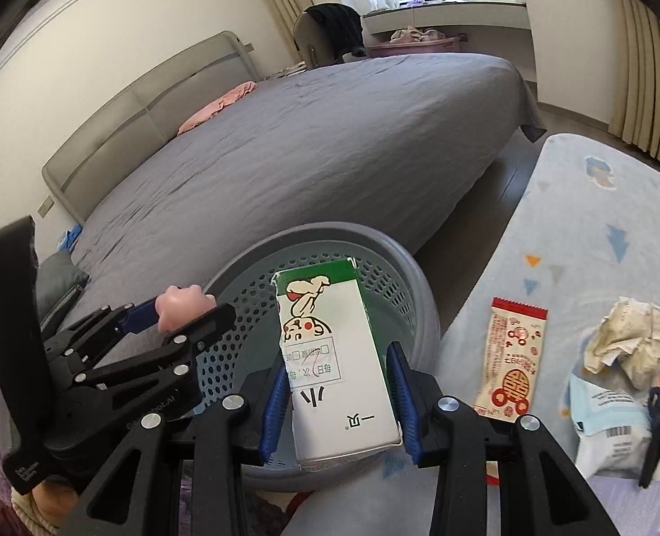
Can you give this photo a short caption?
Gripper with a small carton in a bedroom
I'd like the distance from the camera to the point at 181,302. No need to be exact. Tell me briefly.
Roughly 6 inches from the viewpoint.
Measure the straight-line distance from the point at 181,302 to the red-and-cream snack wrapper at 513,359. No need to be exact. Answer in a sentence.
It comes to 9 inches.
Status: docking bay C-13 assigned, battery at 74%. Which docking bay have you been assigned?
I have been assigned docking bay C-13.
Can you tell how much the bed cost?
No, a photo can't show its price
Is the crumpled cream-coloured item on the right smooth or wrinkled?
Wrinkled
